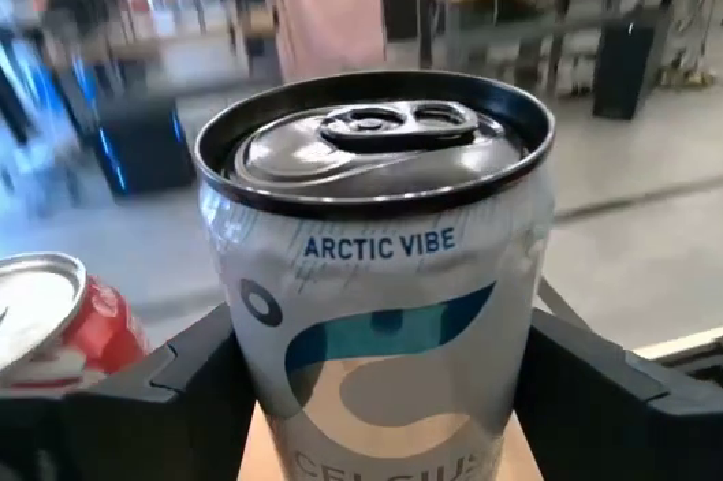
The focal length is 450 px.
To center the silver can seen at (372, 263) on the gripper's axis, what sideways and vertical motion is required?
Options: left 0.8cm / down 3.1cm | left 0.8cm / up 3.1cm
left 0.8cm / up 3.1cm
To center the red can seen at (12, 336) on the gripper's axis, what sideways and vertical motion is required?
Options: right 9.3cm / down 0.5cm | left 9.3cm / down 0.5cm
left 9.3cm / down 0.5cm
